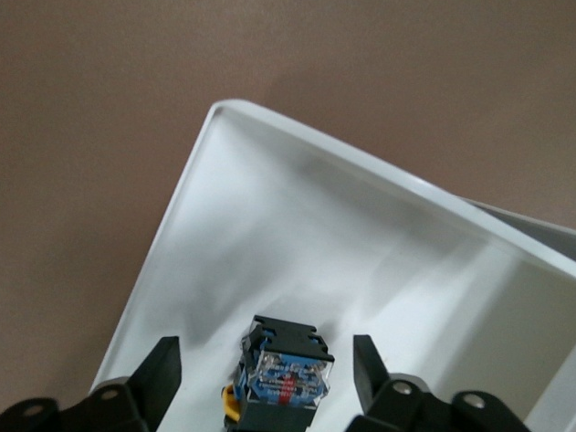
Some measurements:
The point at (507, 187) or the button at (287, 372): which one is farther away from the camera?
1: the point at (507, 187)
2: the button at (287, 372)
1
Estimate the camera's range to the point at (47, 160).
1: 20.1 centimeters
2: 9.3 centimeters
1
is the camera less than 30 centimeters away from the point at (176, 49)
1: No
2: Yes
2
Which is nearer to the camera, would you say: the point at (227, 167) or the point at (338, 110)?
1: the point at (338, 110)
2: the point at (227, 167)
2
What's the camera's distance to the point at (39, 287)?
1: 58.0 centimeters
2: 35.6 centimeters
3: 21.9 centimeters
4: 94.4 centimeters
3
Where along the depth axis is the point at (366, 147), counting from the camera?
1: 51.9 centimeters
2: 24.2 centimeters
2
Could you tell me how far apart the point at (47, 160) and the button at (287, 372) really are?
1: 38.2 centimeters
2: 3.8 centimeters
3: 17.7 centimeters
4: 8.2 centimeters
3
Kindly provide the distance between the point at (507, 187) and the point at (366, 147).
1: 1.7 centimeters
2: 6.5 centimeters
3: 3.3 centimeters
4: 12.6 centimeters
4
